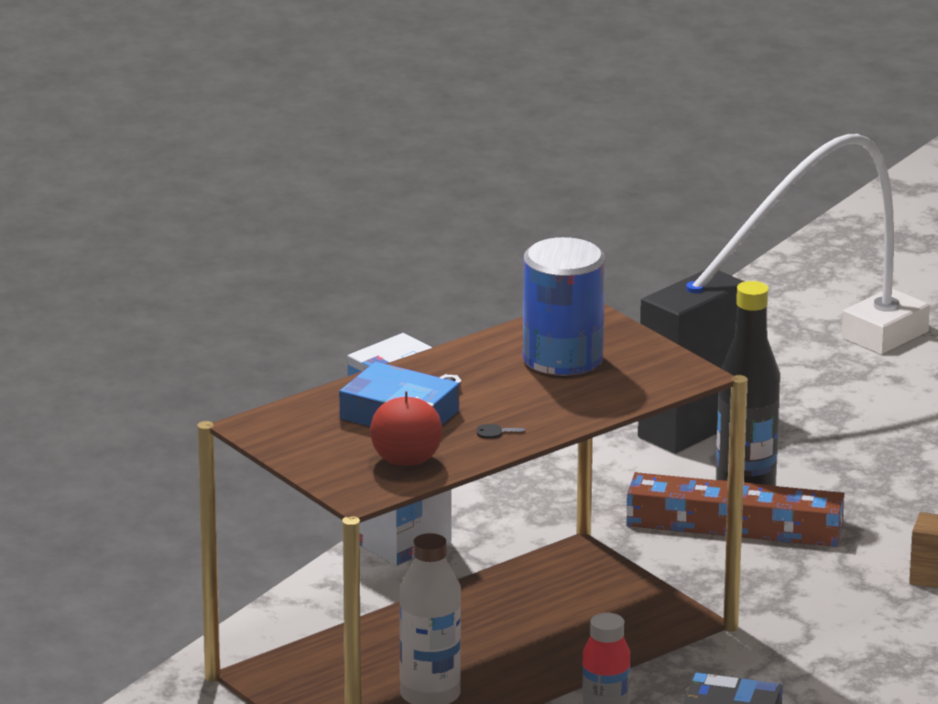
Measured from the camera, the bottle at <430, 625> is 393 centimeters away.
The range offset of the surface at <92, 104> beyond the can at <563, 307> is 322 centimeters.
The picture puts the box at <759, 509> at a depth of 424 centimeters.
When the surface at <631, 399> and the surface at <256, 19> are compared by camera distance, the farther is the surface at <256, 19>.
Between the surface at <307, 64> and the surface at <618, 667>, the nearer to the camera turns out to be the surface at <618, 667>.
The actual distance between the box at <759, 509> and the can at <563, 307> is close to 40 centimeters.
